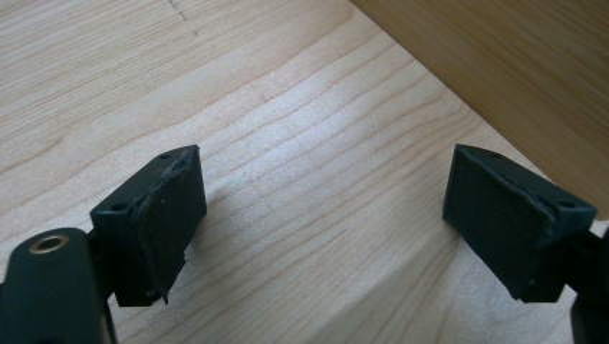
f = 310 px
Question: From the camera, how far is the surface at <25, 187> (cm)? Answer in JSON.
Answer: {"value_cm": 10.3}

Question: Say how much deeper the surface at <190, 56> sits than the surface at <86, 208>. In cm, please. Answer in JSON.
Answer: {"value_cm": 2.7}

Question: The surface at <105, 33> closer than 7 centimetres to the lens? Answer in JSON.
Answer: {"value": false}

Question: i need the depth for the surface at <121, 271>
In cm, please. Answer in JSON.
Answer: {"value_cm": 6.3}

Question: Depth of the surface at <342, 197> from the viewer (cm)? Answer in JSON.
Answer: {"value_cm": 10.2}

